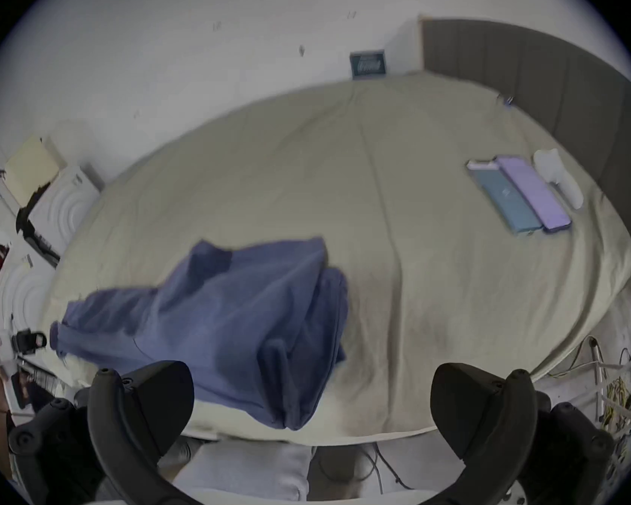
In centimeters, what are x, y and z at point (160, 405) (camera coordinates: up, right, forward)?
(-6.5, -6.7, 6.0)

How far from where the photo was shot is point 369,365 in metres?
0.16

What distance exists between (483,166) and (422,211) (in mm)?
167

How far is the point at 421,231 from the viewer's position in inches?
8.66

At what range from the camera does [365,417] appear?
0.435ft

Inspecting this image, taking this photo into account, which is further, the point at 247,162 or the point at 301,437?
the point at 247,162

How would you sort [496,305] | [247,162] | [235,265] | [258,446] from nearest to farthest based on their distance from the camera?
[258,446], [496,305], [235,265], [247,162]

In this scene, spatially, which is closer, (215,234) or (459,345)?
(459,345)

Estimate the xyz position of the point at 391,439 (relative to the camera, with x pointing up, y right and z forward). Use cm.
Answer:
(-14.6, 6.1, 11.8)

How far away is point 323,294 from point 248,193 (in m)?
0.22

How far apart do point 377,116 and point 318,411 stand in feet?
1.69

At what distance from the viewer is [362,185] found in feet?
0.91

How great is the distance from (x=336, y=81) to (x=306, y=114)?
63.6 centimetres

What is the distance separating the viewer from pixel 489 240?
19.4 centimetres

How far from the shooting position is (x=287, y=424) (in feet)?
0.42

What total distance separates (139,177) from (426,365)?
100.2cm

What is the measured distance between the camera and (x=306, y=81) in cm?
84.8

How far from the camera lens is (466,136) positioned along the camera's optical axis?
12.02 inches

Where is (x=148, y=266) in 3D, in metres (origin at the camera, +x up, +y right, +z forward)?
(-0.020, -0.280, 0.288)

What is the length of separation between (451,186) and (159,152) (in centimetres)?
113.3

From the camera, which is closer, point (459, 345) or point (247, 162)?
point (459, 345)

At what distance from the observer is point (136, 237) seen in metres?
0.35

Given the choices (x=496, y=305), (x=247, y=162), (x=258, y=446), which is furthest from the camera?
(x=247, y=162)
